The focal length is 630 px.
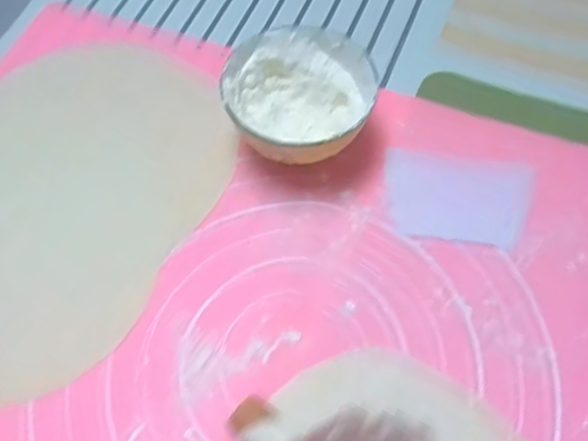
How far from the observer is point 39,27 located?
1.950 feet

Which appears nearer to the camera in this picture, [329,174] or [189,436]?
[189,436]

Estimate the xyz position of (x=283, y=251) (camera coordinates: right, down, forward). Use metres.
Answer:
(-0.008, 0.023, 0.473)

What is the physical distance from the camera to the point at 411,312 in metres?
0.45

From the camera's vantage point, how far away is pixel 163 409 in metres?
0.41

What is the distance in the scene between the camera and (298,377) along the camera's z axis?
0.42 meters

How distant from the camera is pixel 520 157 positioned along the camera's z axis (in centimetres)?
51.1

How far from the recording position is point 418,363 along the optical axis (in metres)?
0.42

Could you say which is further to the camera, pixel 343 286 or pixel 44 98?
pixel 44 98

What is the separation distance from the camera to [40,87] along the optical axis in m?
0.53

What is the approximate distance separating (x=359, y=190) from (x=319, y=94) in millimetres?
85

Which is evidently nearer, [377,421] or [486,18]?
[377,421]

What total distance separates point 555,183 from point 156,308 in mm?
322

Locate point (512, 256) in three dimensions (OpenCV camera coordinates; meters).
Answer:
(0.162, 0.027, 0.465)

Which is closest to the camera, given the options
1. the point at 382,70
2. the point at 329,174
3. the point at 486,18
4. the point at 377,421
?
the point at 377,421

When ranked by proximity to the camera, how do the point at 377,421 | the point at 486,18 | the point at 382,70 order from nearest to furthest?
1. the point at 377,421
2. the point at 382,70
3. the point at 486,18

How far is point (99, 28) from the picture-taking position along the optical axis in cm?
60.2

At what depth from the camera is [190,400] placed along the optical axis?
417 mm

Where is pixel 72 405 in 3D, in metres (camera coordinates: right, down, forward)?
(-0.148, 0.124, 0.419)

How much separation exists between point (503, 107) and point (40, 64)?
40.5 cm

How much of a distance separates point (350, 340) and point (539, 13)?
0.45 metres

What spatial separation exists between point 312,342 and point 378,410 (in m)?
0.07

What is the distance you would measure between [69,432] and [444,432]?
24.1 centimetres
